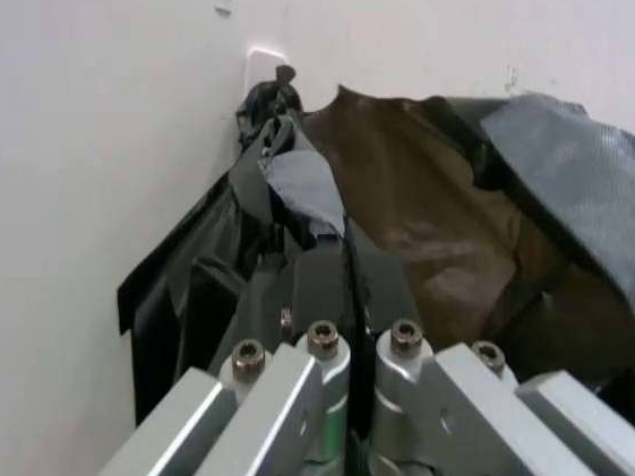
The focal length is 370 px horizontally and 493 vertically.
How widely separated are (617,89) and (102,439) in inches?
48.19

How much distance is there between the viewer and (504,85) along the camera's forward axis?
681mm

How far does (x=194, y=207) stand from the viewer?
38.3 centimetres

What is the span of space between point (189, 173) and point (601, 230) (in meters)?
0.345

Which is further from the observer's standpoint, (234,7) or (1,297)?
(234,7)

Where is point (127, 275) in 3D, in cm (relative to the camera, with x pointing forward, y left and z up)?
(36.1, 18.9, -2.8)

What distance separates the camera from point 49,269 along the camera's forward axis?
12.69 inches

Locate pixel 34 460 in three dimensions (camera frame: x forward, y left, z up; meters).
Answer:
(0.341, 0.269, -0.159)

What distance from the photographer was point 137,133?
346mm

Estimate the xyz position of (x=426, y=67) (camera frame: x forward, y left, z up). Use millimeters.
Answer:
(556, -164, 192)

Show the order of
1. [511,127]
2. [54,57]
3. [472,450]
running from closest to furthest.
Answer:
[472,450] < [511,127] < [54,57]

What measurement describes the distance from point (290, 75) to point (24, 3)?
24.1cm

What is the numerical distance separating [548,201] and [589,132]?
3.1 cm

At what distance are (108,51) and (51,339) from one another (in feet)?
0.670

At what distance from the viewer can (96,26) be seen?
313 millimetres

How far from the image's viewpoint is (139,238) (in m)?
0.363

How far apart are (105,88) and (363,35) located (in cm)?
31.0

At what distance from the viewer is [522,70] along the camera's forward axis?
2.319 ft

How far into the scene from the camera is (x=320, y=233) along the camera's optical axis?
13.2 centimetres

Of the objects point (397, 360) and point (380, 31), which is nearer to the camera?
point (397, 360)

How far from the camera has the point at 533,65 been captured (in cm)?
72.7

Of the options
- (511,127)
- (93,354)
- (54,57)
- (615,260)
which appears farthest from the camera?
(93,354)

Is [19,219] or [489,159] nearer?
[489,159]
